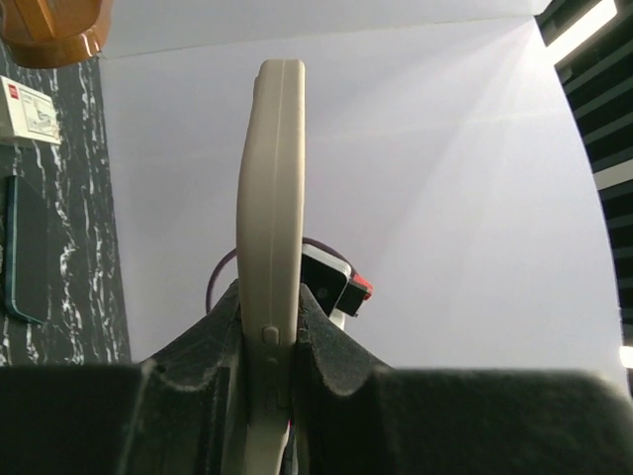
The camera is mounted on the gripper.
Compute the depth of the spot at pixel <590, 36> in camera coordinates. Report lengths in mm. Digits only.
2425
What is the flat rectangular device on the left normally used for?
It looks like a phone, which is normally used for calls and messages.
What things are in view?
A dark phone-like device, a small box with a red mark, a glossy rounded object, a marbled surface, a large plain panel and part of the gripper are in view.
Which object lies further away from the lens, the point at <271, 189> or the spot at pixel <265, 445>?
spot at pixel <265, 445>
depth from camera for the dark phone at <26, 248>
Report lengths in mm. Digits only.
401
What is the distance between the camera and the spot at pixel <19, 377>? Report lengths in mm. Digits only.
31
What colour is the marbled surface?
Black with white veins
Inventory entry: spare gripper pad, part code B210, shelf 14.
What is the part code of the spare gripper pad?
The part code is B210.
